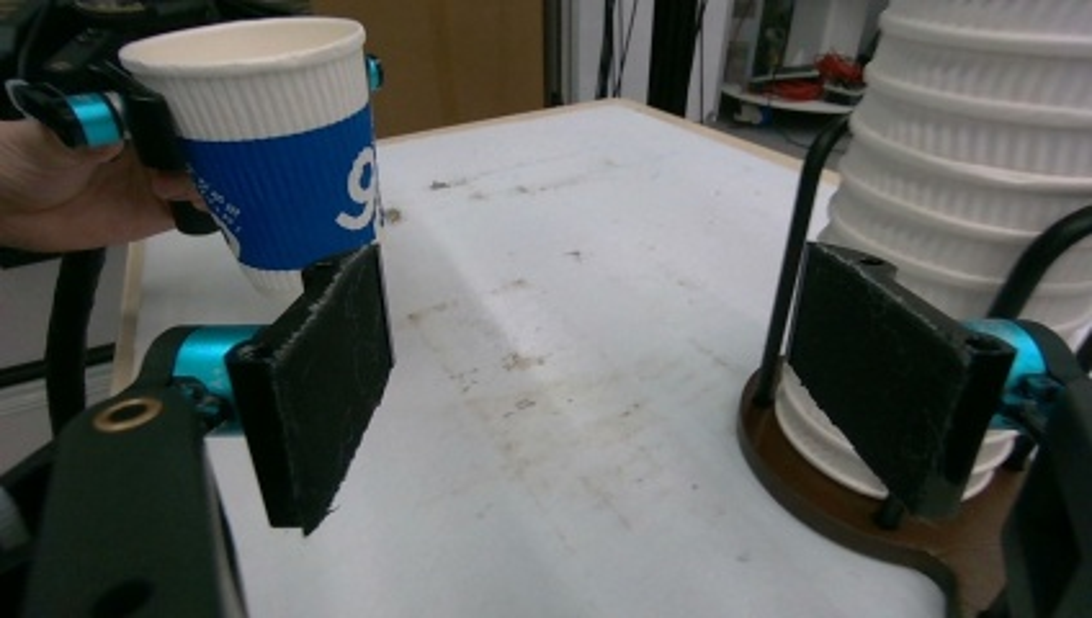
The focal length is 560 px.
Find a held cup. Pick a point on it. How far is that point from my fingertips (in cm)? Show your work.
Where the fingertips would meet: at (589, 340), depth: about 11.2 cm
Held cup: at (276, 142), depth: about 17.7 cm
Forward = object depth - fingertip depth = 17.7 - 11.2 = 6.5 cm
Right of the fingertips: about -9.4 cm
Down from the fingertips: about -5.9 cm
Straight-line distance = sqrt(forward^2 + right^2 + down^2) = sqrt(6.5^2 + (-9.4)^2 + (-5.9)^2) = 12.9 cm
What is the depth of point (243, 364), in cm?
6.8
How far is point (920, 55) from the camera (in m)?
0.140
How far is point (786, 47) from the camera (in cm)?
308.5
